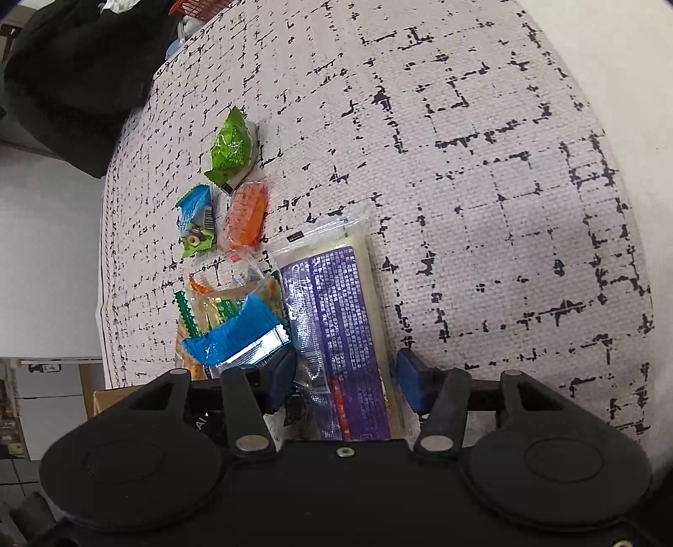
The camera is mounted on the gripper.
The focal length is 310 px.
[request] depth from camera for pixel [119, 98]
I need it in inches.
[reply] 13 inches.
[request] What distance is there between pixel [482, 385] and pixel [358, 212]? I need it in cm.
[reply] 12 centimetres.
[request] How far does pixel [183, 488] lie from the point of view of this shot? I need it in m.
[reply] 0.04 metres.
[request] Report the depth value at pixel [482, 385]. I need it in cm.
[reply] 9 centimetres.
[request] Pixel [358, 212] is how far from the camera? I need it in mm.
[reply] 172 millimetres.
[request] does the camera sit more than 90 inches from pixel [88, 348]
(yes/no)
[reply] No.
